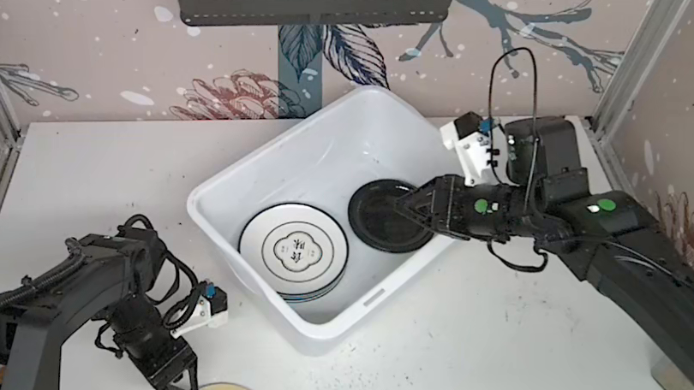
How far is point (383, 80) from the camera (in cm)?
121.4
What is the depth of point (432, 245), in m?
0.89
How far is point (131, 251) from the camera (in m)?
0.69
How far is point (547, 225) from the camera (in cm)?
58.5
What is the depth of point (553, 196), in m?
0.61
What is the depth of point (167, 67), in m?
1.19
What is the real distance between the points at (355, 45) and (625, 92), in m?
0.53
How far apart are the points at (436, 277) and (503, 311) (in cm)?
11.2
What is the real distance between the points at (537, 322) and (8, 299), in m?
0.78
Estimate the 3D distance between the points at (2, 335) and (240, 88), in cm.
77.6
